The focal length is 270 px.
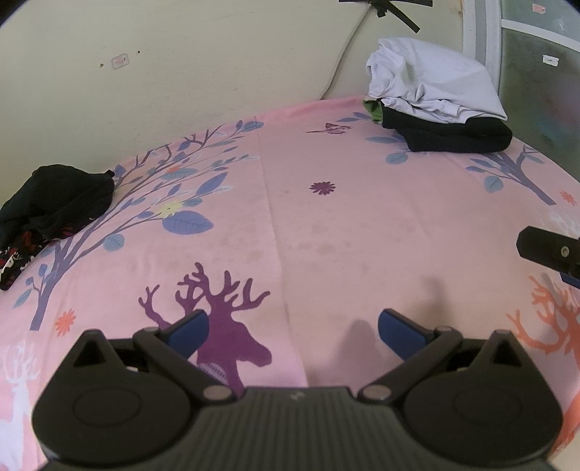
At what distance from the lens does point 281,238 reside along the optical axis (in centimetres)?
22.9

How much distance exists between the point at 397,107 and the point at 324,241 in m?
0.247

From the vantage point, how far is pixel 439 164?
293 millimetres

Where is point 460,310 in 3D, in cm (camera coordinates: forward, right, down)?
(15.8, 11.1, 4.2)

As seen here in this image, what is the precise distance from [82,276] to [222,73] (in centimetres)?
41.0

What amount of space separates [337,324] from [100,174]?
430 millimetres

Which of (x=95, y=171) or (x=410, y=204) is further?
(x=95, y=171)

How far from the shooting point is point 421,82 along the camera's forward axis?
312mm

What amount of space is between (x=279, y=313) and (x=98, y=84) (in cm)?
53.1

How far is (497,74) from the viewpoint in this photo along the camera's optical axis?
391 mm

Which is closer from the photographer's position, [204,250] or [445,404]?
[445,404]

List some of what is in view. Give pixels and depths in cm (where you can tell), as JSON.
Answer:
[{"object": "pink bedsheet", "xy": [362, 225], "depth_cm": 22.9}, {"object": "crumpled dark garment", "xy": [54, 197]}]

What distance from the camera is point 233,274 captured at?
0.206 m

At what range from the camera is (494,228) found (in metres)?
0.207

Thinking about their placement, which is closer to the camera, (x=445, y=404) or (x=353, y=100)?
(x=445, y=404)

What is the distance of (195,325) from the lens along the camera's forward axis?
117 millimetres

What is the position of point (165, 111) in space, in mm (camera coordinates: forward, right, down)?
(423, -253, -264)

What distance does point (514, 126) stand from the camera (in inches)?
16.69
